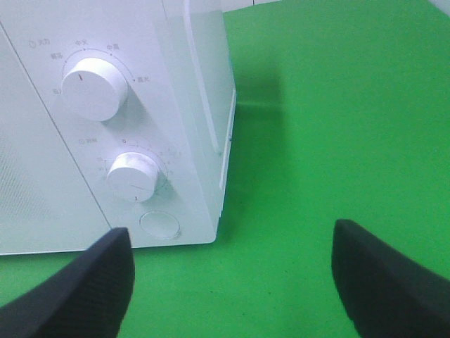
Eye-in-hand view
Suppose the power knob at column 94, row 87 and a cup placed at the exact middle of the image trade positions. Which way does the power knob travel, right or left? right
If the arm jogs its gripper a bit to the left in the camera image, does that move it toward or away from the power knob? toward
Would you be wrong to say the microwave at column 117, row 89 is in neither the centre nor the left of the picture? yes
